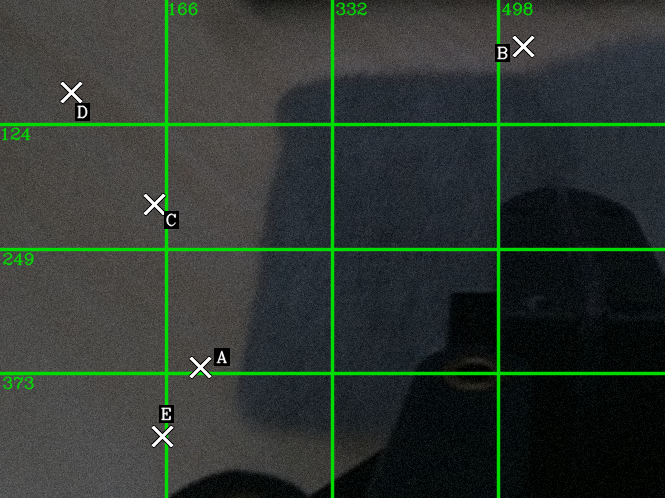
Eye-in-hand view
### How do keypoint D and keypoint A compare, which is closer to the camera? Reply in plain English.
Pretty sure it's keypoint A.

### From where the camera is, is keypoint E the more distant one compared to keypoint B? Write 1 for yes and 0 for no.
0

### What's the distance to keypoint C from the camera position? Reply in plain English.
20.4cm, roughly.

